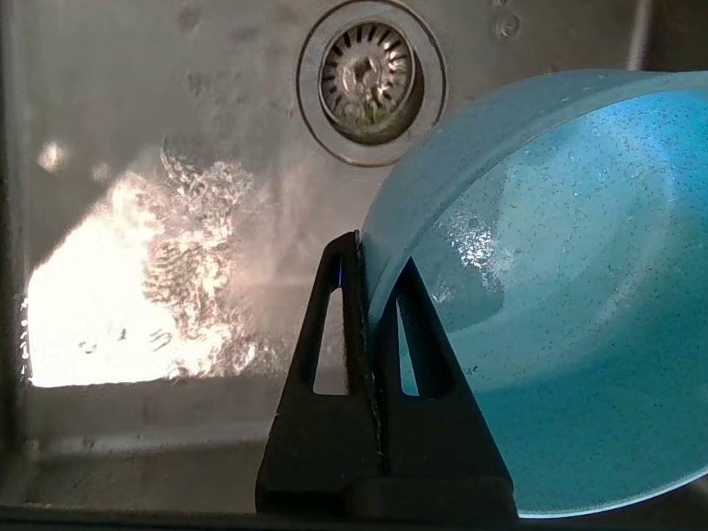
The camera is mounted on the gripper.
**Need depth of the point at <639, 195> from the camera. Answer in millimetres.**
150 millimetres

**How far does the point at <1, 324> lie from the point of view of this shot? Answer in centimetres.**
26.0 centimetres

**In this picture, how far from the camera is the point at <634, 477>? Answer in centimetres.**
13.3 centimetres

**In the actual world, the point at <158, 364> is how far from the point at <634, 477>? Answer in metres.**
0.280 metres

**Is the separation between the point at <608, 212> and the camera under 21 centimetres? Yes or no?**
yes

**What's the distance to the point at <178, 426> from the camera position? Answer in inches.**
13.1 inches

